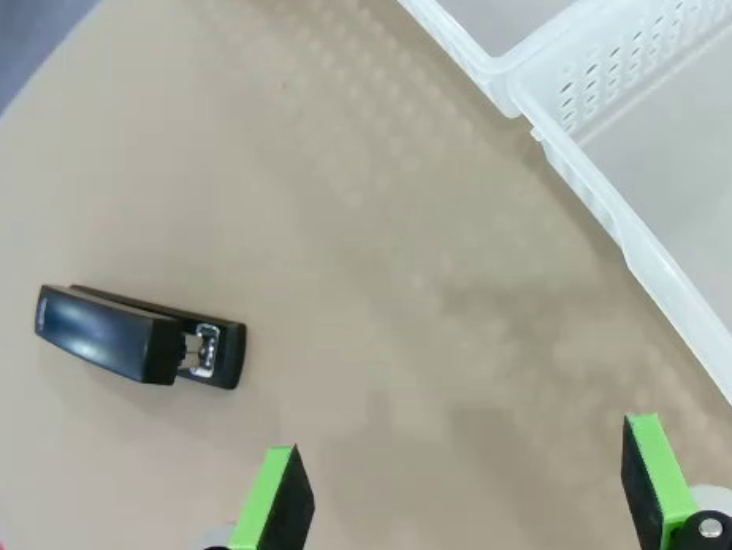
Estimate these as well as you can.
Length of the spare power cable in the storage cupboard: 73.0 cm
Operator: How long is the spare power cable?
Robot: The spare power cable is 73.0 cm long.
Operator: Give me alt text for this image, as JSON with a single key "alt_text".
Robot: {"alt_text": "Wrist camera view of a black stapler on a tan surface, with white plastic baskets at the upper right and green-and-black gripper fingers at the bottom."}
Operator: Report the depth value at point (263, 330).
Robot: 272 mm
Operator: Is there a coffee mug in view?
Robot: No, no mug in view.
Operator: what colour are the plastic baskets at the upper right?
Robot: White
